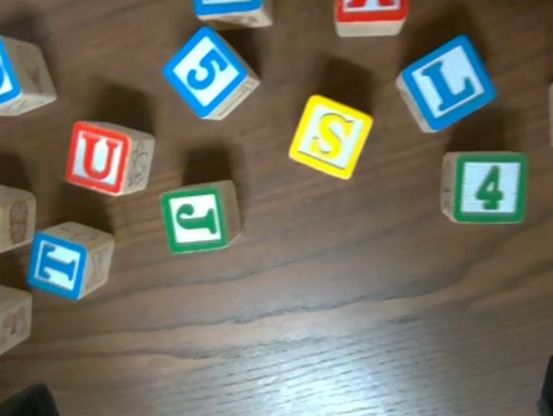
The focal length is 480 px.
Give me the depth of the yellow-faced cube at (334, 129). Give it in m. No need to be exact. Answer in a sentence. The camera is separated from the yellow-faced cube at (334, 129) by 0.21 m.
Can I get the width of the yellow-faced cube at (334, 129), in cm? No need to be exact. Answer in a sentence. The yellow-faced cube at (334, 129) is roughly 3 cm across.
